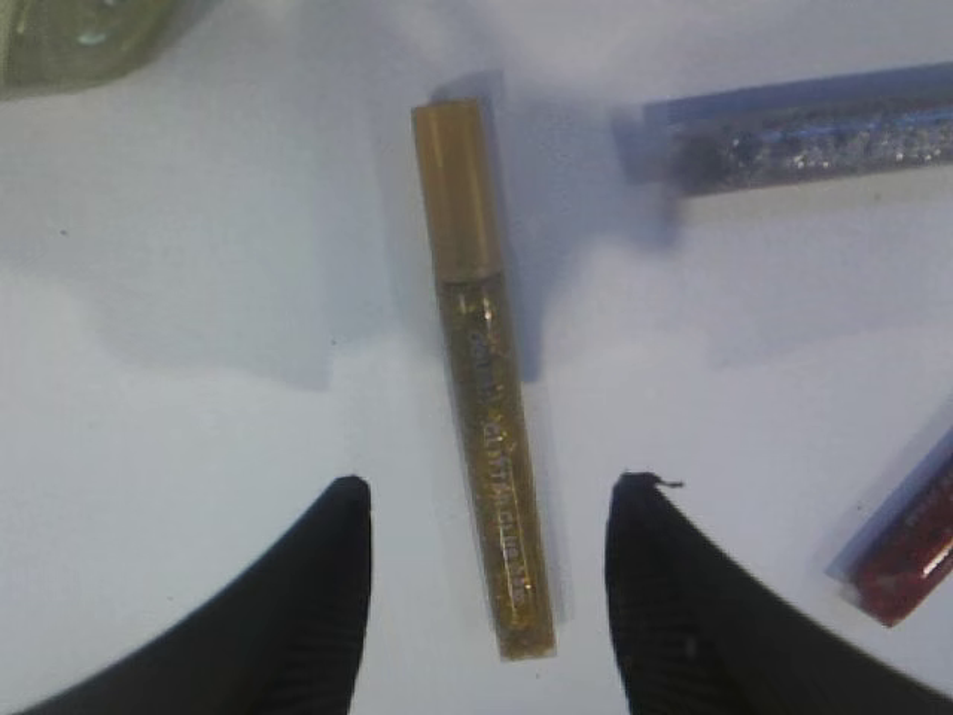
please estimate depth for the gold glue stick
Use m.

0.150

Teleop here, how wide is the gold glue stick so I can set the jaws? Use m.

0.014

